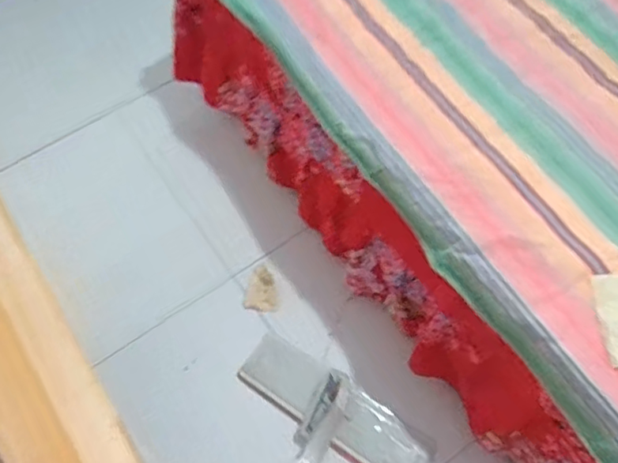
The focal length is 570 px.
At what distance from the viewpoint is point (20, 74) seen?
68.88 inches

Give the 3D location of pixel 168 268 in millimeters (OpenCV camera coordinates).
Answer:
(-334, 87, 1362)

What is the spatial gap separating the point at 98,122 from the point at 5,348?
1213mm

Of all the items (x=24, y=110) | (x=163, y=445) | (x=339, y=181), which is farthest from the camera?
(x=24, y=110)

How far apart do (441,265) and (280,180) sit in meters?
0.596

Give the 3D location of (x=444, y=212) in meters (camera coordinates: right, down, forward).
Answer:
(0.210, -0.029, 0.888)

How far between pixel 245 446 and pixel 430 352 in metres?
0.452

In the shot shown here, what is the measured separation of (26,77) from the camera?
69.19 inches

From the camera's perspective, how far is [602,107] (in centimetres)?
98.1

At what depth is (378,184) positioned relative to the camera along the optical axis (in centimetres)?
95.7

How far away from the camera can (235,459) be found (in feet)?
4.000

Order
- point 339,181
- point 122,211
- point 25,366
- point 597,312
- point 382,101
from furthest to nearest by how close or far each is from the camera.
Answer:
point 122,211, point 339,181, point 382,101, point 597,312, point 25,366

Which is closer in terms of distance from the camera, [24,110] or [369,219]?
[369,219]

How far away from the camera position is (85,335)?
1.253 m

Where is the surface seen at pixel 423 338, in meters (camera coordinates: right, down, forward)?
(0.217, 0.202, 1.079)

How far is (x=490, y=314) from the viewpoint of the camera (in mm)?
865

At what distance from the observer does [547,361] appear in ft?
2.659

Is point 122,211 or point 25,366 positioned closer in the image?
point 25,366

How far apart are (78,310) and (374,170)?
753 millimetres

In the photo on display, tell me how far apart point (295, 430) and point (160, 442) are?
11.56 inches

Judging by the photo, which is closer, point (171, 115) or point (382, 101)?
point (382, 101)

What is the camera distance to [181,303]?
1319mm

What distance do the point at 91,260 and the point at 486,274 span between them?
937 millimetres
